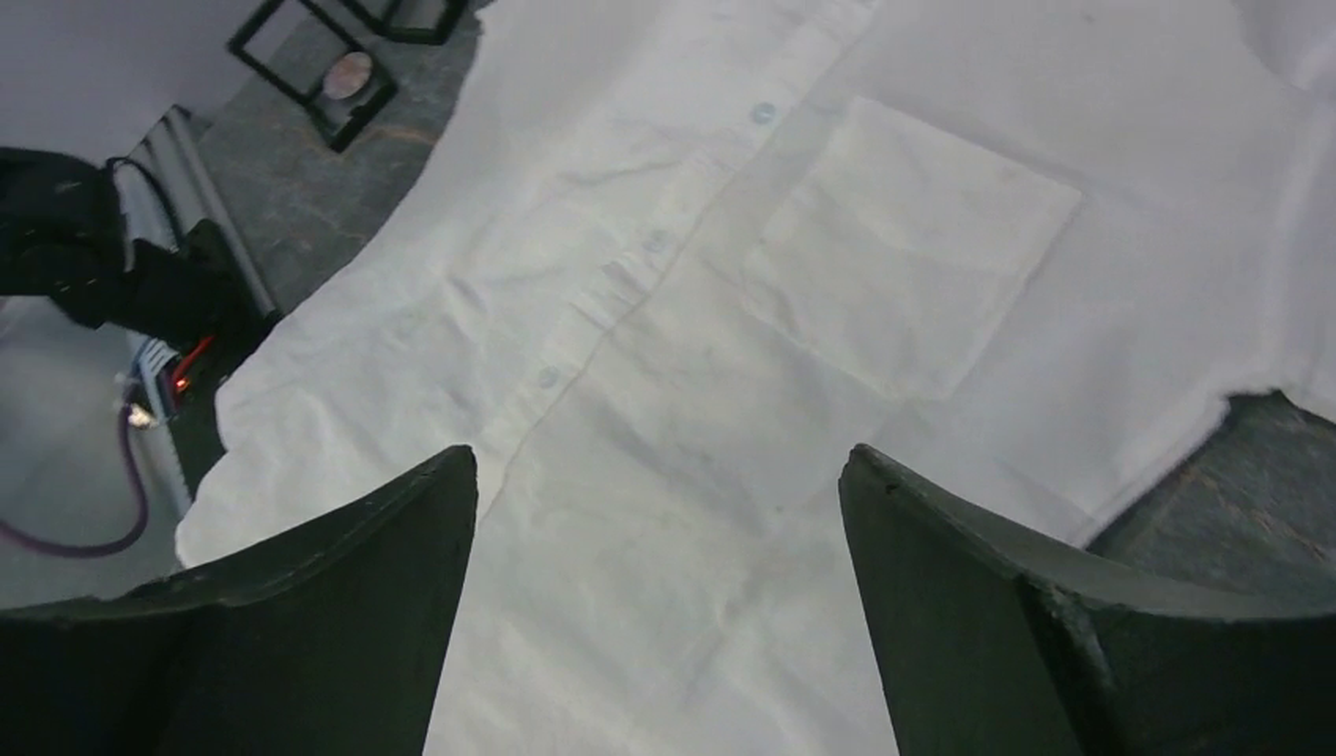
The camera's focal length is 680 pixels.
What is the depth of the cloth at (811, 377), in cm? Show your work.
True size ≈ 52.1 cm
Endpoints: (233, 377), (1286, 377)
Apparent size = 1286 - 233 = 1053 px
Depth = focal length × true size / apparent size = 680 × 52.1 / 1053 = 33.6 cm
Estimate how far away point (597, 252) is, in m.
0.357
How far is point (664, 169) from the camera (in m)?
0.358
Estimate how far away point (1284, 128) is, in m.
0.250
